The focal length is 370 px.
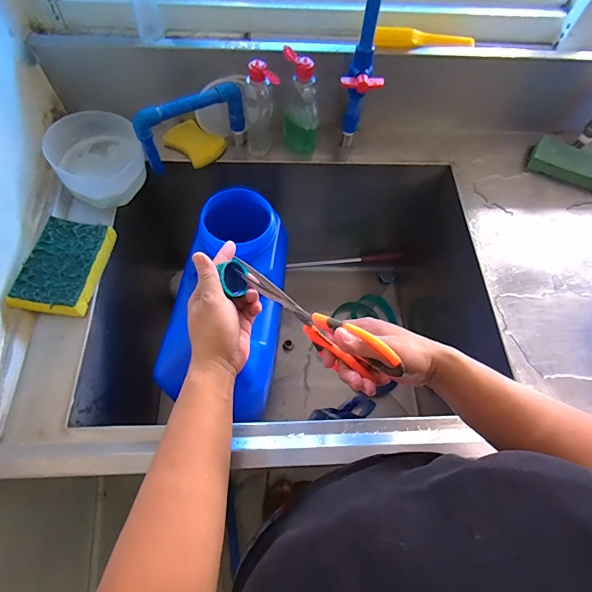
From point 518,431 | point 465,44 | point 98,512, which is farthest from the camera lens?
point 98,512

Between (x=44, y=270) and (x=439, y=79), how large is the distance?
80.7cm

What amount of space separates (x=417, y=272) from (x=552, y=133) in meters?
0.405

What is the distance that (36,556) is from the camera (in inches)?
20.52

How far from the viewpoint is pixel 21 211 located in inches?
21.83

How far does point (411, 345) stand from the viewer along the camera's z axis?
36.1cm

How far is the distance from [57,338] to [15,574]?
306 millimetres

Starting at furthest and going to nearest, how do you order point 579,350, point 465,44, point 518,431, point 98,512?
point 98,512, point 465,44, point 579,350, point 518,431

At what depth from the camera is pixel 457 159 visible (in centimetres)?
71.9

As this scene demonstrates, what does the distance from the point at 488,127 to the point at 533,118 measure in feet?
0.260

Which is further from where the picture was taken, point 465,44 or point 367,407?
point 367,407

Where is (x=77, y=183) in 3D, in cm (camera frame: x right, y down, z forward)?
(-33.7, -17.3, 57.3)

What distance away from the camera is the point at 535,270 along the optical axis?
0.615 metres

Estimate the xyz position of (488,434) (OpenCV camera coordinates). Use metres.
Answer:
(0.194, 0.140, 0.374)

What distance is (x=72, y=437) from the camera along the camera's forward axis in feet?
1.482

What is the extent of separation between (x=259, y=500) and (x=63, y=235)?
0.954 meters

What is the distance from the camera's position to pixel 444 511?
0.725 feet

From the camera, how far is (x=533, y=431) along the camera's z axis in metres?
0.346

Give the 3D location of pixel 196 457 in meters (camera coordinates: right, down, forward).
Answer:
(-0.085, 0.138, 0.318)

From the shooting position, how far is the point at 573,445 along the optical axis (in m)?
0.331

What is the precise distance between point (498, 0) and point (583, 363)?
0.630 meters

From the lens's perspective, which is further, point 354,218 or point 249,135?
point 354,218

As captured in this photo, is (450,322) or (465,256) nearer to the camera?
(465,256)
